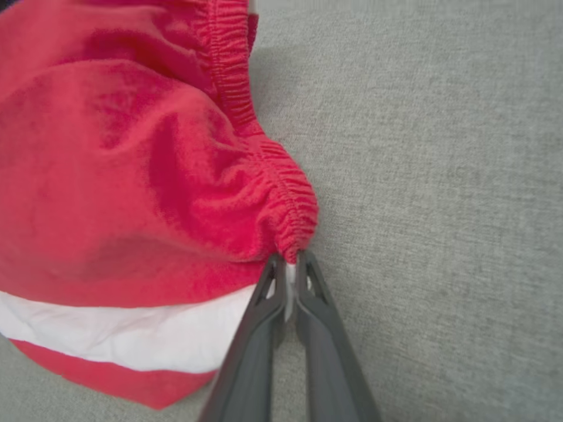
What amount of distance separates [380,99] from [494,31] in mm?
66

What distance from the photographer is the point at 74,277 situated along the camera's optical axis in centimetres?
11.7

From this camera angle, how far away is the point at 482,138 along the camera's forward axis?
0.374 feet

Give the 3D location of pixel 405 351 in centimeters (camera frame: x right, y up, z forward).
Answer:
(4.0, -4.6, 9.3)

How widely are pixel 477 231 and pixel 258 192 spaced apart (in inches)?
3.12

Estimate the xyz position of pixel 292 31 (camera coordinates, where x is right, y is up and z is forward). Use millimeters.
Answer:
(7, 120, 188)

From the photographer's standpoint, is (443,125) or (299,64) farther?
(299,64)

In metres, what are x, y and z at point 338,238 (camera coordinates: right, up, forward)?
(0.023, -0.011, 0.116)

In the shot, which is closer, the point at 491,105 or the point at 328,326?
the point at 328,326

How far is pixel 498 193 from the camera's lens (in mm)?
103

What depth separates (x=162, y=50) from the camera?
11.8 cm

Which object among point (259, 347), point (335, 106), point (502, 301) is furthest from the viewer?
point (335, 106)

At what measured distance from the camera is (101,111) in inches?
3.98

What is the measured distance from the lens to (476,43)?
0.135 m

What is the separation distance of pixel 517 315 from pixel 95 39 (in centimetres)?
17.6

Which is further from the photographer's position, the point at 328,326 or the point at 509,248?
the point at 509,248

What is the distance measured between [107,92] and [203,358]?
10.3cm

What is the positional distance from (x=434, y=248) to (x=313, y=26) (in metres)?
0.160

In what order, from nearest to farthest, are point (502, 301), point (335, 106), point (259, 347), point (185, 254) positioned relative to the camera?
point (259, 347)
point (502, 301)
point (185, 254)
point (335, 106)

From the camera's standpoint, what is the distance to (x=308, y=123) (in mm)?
147

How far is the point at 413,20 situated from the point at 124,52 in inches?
5.92

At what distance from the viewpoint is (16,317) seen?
146 millimetres

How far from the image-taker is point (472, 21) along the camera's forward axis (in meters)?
0.142
